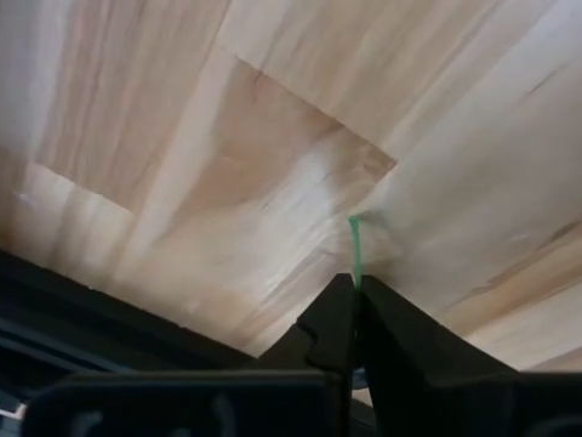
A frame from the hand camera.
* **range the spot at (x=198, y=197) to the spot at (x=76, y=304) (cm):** 7
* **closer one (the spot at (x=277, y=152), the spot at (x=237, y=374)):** spot at (x=237, y=374)
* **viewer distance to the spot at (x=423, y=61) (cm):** 7
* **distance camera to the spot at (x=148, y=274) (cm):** 13
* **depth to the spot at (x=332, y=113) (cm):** 8
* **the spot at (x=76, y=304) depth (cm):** 13
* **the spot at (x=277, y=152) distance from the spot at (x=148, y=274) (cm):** 7
